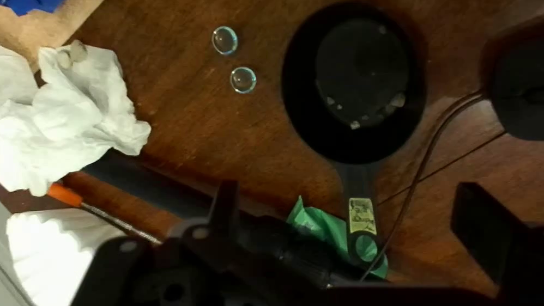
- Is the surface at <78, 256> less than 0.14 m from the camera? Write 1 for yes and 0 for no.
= 0
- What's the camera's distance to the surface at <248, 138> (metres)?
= 0.304
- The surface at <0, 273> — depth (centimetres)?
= 124.1
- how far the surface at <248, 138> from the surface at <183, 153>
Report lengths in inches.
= 2.5
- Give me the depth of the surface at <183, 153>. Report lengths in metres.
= 0.331
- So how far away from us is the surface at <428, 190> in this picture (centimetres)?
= 27.1
